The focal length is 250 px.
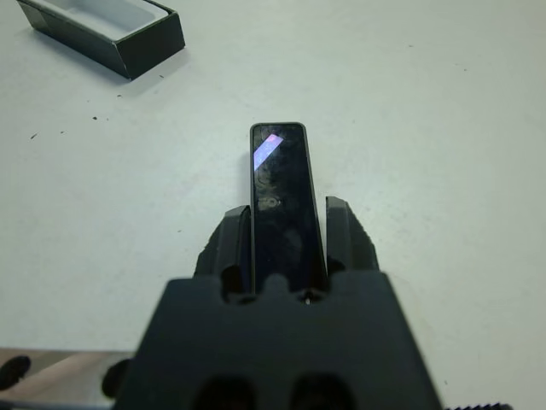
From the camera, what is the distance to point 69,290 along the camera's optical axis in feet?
0.323

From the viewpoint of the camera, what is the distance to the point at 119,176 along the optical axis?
0.403 feet

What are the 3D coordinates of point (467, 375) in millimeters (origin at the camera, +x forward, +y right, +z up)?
(98, 73, -61)

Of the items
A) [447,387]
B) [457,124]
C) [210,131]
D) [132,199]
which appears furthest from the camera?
[457,124]

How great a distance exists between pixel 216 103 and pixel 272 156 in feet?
0.210

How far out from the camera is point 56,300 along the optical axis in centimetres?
9.7

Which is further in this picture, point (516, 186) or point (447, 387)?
point (516, 186)

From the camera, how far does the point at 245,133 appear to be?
141 millimetres

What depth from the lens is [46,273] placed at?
0.100 metres

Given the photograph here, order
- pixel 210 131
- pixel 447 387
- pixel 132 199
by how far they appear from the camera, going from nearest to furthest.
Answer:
pixel 447 387 < pixel 132 199 < pixel 210 131

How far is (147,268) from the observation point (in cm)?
10.5

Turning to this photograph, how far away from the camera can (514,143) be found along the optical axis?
0.515 feet

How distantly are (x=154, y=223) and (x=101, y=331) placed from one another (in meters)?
0.046

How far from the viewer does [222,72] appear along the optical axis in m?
0.163

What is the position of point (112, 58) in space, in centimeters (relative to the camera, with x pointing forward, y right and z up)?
(14.5, -9.8, 9.3)

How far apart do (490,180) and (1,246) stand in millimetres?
242

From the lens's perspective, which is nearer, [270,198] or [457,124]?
[270,198]

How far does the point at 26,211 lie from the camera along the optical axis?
0.111 m

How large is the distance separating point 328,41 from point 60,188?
19.5 centimetres

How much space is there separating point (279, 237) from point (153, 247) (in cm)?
5.6

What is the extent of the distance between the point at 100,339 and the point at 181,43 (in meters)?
0.177

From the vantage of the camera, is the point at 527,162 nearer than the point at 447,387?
No

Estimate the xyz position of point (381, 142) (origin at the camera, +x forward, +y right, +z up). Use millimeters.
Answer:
(147, 58, 45)
